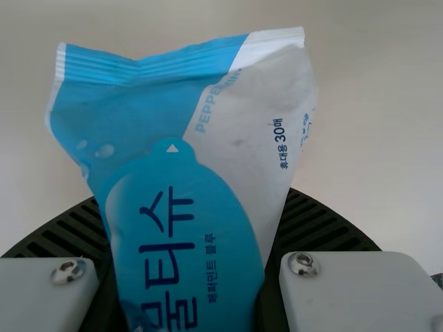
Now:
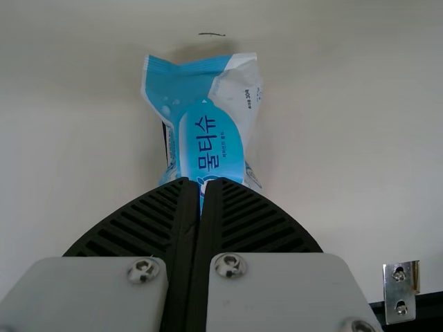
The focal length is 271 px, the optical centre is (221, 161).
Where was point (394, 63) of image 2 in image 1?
[410, 68]
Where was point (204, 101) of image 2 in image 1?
moved
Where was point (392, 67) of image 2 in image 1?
[409, 71]
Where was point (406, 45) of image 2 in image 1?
[421, 49]
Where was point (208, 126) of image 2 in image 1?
moved
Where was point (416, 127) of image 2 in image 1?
[437, 131]
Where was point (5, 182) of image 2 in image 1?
[3, 220]
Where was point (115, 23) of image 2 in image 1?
[119, 41]
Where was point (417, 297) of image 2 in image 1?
out of view
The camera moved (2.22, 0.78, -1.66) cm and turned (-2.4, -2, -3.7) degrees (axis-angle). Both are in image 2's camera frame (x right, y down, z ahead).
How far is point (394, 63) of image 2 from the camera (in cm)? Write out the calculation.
In image 1: (410, 68)
Lens distortion: small
Corrected for the turn = (410, 68) rotated by (2.4, 2, 3.7) degrees = (434, 66)
Disparity in x = 434 - 394 = 40 px
Pixels from centre = 434 - 221 = 213 px
Depth = (focal length * move right - pixels from centre * move ahead) / disparity = (271 * 2.22 - 213 * (-1.66)) / 40 = (601.62 - (-353.58)) / 40 = 955.2 / 40 = 23.9 cm
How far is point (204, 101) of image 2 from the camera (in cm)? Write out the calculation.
In image 1: it moved, so can't triangulate
Depth: about 17.6 cm
